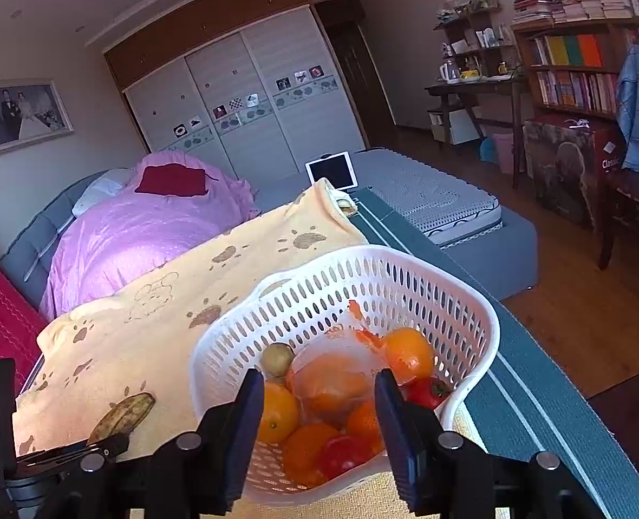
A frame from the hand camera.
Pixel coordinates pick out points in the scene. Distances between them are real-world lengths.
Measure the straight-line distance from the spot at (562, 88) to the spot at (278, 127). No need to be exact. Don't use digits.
Two hundred ninety-one centimetres.
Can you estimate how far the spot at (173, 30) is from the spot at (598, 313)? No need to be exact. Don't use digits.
Four hundred forty-one centimetres.
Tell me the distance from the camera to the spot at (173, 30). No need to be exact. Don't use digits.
Two hundred ninety centimetres.
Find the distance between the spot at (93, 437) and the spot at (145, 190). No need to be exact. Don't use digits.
One hundred seventy-seven centimetres.
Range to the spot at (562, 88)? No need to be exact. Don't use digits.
One hundred forty-two centimetres.
